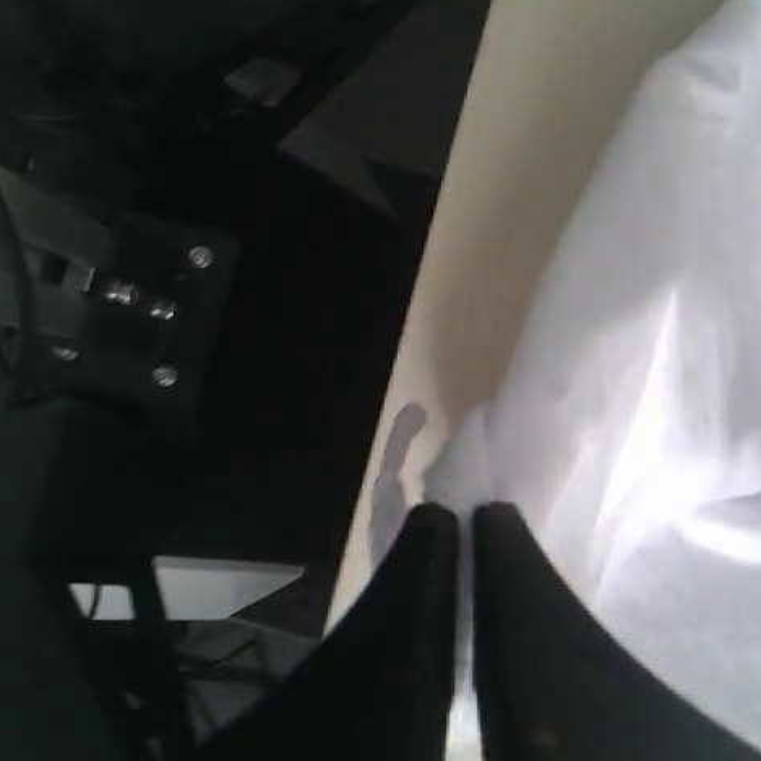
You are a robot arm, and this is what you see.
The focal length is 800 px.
Aligning the TCP with the shirt located at (756, 390) requires a shift to the right.
The fingertips would draw level with the shirt located at (756, 390) after a forward move of one hundred eighty-four millimetres.
